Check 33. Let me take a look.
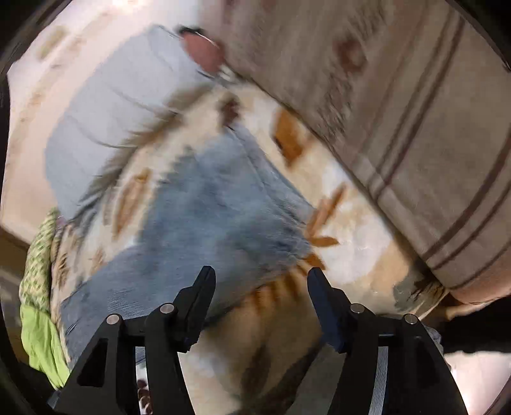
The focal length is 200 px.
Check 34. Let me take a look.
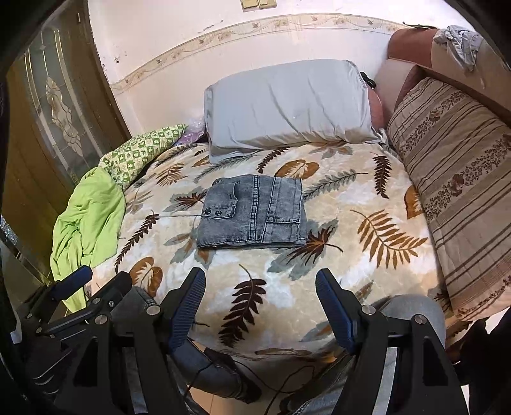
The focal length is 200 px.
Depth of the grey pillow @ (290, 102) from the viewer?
about 25.1 inches
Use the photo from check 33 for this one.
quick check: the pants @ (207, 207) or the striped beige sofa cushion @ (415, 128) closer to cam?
the striped beige sofa cushion
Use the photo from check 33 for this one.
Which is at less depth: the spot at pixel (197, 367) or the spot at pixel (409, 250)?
the spot at pixel (409, 250)
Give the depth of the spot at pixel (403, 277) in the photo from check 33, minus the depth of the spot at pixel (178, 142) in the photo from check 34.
-30.3 inches
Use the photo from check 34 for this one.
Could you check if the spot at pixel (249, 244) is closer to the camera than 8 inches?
no
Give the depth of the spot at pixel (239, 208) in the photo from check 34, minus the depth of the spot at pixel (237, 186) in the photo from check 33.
7.3 inches
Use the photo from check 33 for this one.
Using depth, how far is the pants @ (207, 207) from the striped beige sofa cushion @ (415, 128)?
about 9.7 inches
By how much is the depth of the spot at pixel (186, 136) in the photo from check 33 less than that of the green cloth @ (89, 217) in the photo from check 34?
4.3 inches
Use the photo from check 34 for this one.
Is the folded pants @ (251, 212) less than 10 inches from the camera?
no
